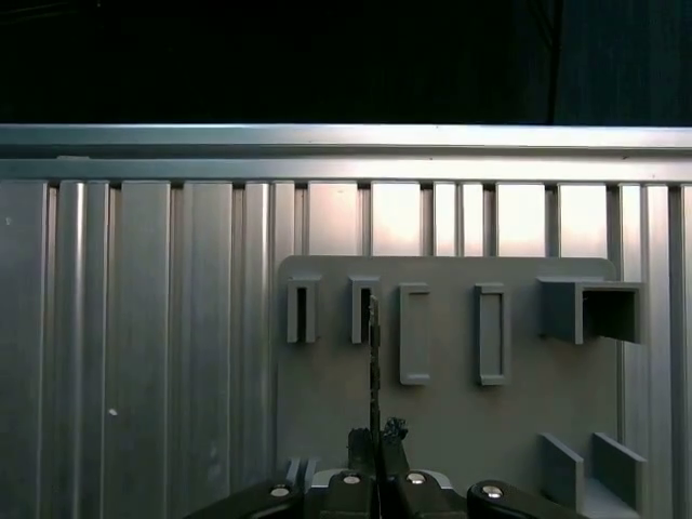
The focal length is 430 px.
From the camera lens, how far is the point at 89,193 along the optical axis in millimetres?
269

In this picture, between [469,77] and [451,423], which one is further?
[469,77]

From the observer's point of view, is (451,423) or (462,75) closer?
(451,423)

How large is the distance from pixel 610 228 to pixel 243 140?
0.240 m

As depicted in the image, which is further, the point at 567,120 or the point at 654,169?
the point at 567,120

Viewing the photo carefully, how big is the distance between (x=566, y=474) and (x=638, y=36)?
4.251ft

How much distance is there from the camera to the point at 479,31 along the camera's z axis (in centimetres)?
109.2

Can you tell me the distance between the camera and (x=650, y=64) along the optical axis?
1.097 meters

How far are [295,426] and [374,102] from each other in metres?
0.970

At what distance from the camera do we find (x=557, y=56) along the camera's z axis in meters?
0.991

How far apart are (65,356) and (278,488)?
8.84 inches

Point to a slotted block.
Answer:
(364,309)

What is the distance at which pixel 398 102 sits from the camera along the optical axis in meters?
1.080

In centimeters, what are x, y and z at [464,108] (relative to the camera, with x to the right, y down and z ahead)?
(30.4, -39.6, 108.0)

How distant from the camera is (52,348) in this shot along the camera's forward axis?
26.5 cm

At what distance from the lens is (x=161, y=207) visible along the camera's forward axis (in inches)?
10.62

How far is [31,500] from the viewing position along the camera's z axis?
10.44 inches

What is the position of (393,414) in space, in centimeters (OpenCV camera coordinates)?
(2.9, 9.0, 25.8)
